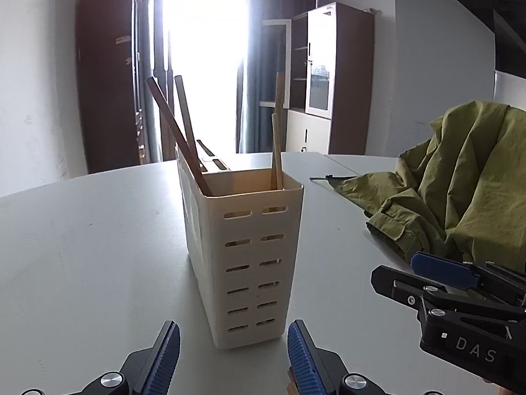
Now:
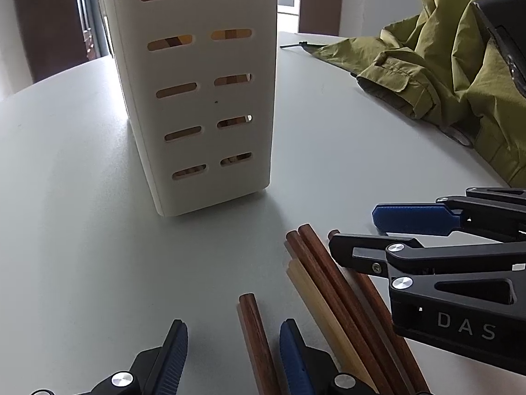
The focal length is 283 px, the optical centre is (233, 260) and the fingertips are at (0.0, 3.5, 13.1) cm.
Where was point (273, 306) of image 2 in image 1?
out of view
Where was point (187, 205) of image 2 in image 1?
[233, 343]
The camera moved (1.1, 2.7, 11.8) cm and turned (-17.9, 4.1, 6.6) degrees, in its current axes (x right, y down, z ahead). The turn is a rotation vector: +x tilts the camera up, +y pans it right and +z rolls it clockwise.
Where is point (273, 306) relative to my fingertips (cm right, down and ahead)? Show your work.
Match in image 1: out of view, so can't triangulate
Depth by eye ≈ 13.4 cm
Right of the camera = (x − centre x) × depth / focal length = (273 − 233) × 13.4 / 283 = 1.9 cm
Down from the camera = (y − centre y) × depth / focal length = (306 − 260) × 13.4 / 283 = 2.2 cm
From the fingertips = (right, down, depth) − fingertips = (1.9, 2.2, 13.4) − (0.0, 3.5, 13.1) = (1.9, -1.3, 0.3) cm
Between the fingers? maybe
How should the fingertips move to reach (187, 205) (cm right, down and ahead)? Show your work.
Match in image 1: (233, 343)
Lens distortion: too large to triangulate
Depth by eye ≈ 16.1 cm
Right of the camera = (x − centre x) × depth / focal length = (187 − 233) × 16.1 / 283 = -2.6 cm
Down from the camera = (y − centre y) × depth / focal length = (205 − 260) × 16.1 / 283 = -3.1 cm
From the fingertips = (right, down, depth) − fingertips = (-2.6, -3.1, 16.1) − (0.0, 3.5, 13.1) = (-2.6, -6.6, 3.0) cm
Between the fingers? no
